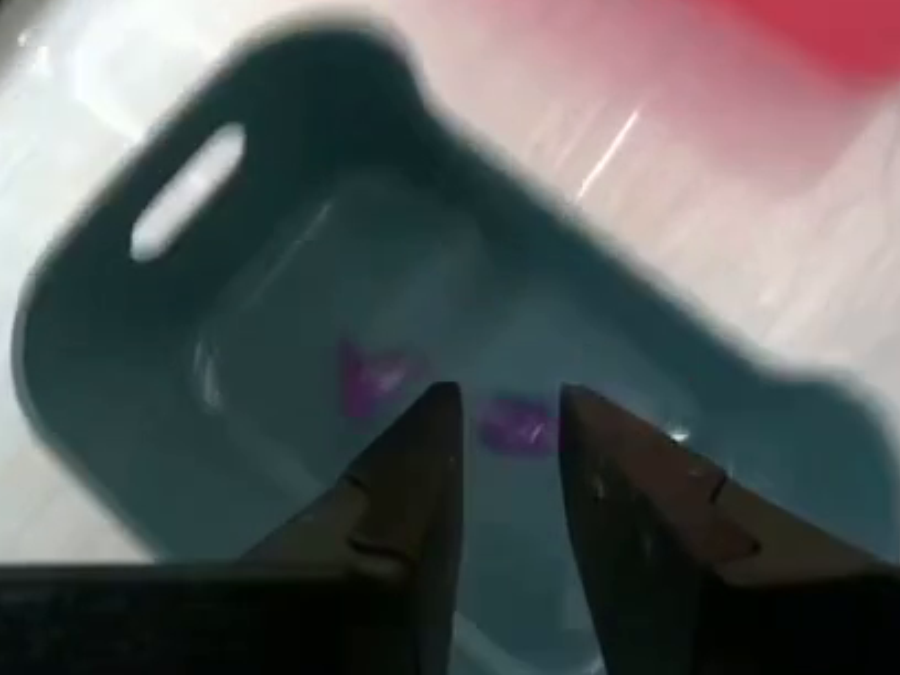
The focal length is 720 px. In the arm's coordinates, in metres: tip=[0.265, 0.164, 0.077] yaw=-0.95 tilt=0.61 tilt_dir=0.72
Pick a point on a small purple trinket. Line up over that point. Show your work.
Small purple trinket: pixel (517, 424)
Where the gripper would land: (511, 440)
Gap right in the image ≈ 0.002 m
Gap up in the image ≈ 0.004 m
Image right, in the arm's axes = (cos(yaw), sin(yaw)) = (cos(-0.95), sin(-0.95)) = (0.582, -0.813)
Image up, in the arm's axes = (-sin(yaw), cos(yaw)) = (0.813, 0.582)
Move = gap right × image right + gap up × image up = 0.002 × (0.582, -0.813) + 0.004 × (0.813, 0.582) = (0.004, 0.001) m
New position = tip + move = (0.265, 0.164) + (0.004, 0.001) = (0.269, 0.165) m
Distance to move = √(0.004² + 0.001²) = 0.004 m
Lined up before the move (within 0.02 m)? 0.004 < 0.02, so yes
